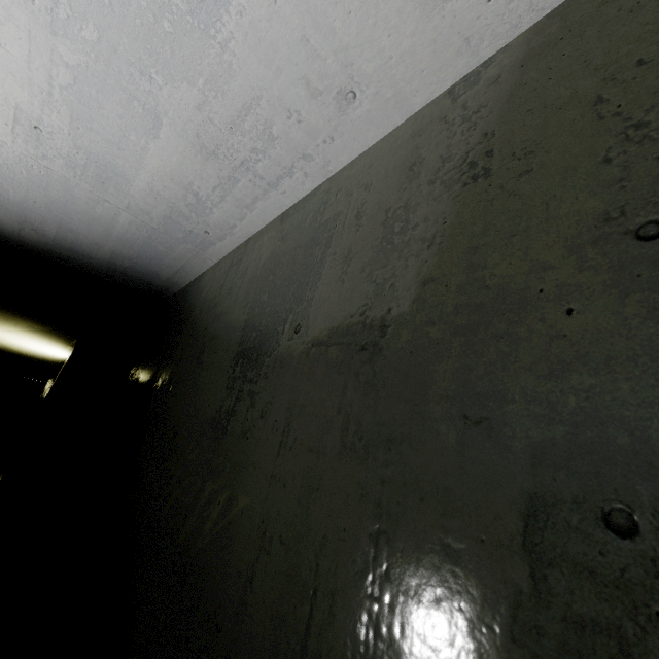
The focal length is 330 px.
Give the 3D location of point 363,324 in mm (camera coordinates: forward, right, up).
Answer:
(1052, 110, 15)

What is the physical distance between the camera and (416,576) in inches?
24.9

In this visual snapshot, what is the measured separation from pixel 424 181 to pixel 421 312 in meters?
0.52

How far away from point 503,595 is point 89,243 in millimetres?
3711

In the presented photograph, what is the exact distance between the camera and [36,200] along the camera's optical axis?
2.55 m

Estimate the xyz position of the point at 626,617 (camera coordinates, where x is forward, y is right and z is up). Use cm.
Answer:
(43, 39, -37)

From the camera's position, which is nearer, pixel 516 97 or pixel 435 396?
pixel 435 396

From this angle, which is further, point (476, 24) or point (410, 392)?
point (476, 24)

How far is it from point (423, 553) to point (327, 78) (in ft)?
5.34

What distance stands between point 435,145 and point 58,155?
2.30 m

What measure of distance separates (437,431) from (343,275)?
714mm

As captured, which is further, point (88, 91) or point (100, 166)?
point (100, 166)

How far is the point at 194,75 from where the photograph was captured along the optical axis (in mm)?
1438

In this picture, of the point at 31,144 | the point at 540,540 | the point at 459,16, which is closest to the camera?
the point at 540,540

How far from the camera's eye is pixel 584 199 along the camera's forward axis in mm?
695

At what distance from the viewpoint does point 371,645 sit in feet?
2.10

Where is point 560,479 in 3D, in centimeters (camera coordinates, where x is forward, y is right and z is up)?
(53, 37, -24)

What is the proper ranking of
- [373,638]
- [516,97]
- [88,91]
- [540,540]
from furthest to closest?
[88,91]
[516,97]
[373,638]
[540,540]

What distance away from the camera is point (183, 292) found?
327 centimetres

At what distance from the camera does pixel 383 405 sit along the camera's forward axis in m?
0.86

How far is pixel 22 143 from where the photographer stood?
2025mm

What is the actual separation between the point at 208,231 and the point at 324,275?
4.93 ft

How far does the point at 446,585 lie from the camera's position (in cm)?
59
